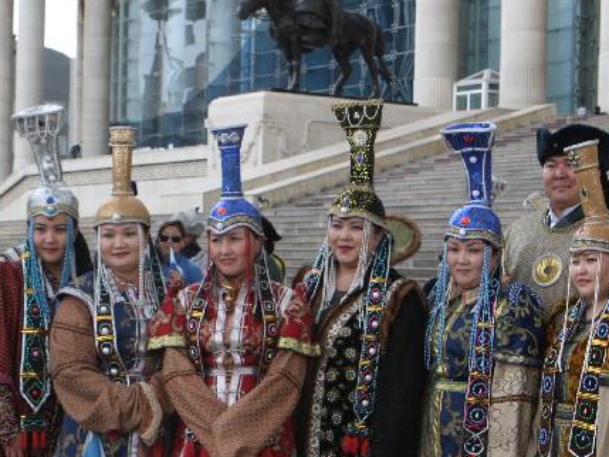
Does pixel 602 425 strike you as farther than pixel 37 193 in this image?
No

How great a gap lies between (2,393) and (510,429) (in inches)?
76.8

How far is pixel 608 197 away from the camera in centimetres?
534

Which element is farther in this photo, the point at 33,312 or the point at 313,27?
the point at 313,27

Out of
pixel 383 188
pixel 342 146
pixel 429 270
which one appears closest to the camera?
pixel 429 270

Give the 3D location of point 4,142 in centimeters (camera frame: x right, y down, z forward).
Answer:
(-944, -270, 4171)

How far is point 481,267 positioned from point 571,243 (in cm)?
43

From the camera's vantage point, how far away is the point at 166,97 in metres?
41.1

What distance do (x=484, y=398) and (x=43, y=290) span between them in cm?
180

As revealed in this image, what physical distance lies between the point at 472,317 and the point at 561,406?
472mm

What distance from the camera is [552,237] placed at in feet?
18.7

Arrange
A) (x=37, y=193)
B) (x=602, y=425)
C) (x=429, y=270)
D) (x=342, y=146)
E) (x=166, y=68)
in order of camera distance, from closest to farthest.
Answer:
(x=602, y=425), (x=37, y=193), (x=429, y=270), (x=342, y=146), (x=166, y=68)

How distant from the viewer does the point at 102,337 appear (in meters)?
5.09

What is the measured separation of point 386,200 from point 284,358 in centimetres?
1303

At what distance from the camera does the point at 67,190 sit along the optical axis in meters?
5.33

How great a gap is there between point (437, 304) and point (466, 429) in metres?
0.50

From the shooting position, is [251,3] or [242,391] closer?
[242,391]

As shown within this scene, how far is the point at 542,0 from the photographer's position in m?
24.8

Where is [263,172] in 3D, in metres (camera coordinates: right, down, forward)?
(-0.64, -0.87, 20.75)

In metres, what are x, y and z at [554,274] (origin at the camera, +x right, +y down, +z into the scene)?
(1.03, 0.19, 5.48)

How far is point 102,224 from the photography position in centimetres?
522

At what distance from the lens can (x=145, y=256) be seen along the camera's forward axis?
208 inches

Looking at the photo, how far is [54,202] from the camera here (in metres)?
5.31
